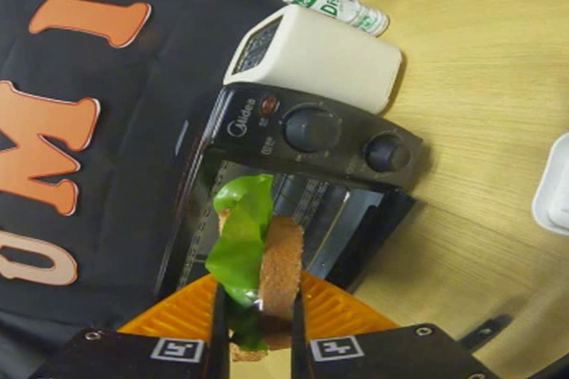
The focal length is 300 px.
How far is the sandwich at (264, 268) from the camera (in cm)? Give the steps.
True size ~ 3.9 cm
Endpoints: (205, 264), (301, 271)
Size in the image = sqrt((301 - 205)**2 + (271 - 264)**2) = 96 px
Distance = focal length * true size / size in the image = 300 * 3.9 / 96 = 12.2 cm
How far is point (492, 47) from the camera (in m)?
0.194
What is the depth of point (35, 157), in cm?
62.6
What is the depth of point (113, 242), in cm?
75.4
